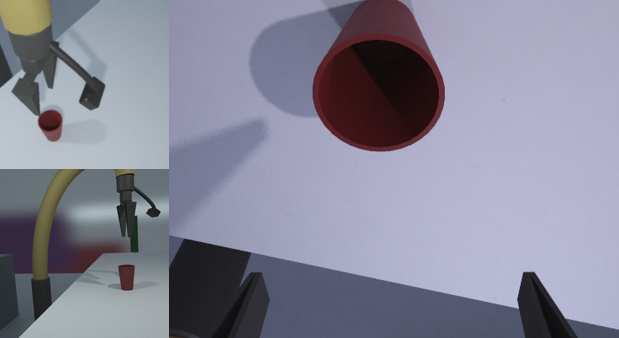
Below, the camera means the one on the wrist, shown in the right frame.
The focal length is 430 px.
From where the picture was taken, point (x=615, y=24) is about 28.3 cm away.
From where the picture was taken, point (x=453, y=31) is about 28.6 cm away.
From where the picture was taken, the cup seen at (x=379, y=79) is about 27.9 cm away.
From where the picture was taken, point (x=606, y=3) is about 27.4 cm away.
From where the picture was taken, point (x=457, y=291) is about 45.8 cm away.
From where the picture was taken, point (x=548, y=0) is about 27.3 cm away.
